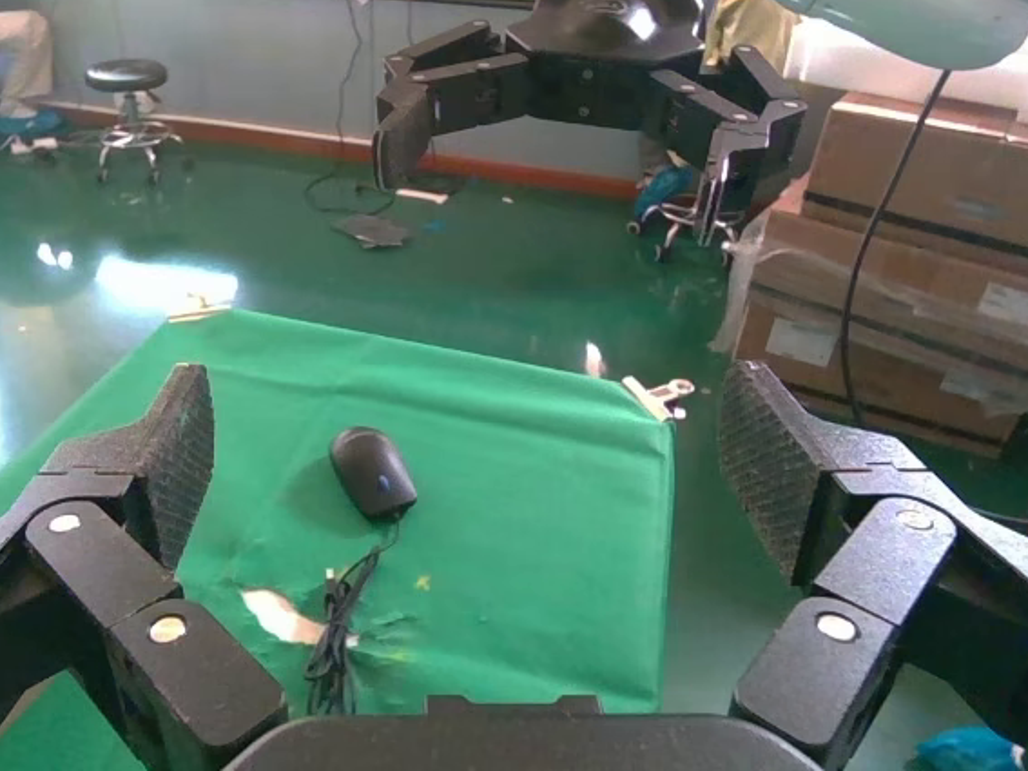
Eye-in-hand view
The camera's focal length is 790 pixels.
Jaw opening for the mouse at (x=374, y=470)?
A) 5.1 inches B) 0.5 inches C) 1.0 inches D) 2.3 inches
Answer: D
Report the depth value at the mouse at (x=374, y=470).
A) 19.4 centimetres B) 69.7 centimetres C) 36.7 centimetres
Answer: B
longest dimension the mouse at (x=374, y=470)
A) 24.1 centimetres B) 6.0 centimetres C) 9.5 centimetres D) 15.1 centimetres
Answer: C
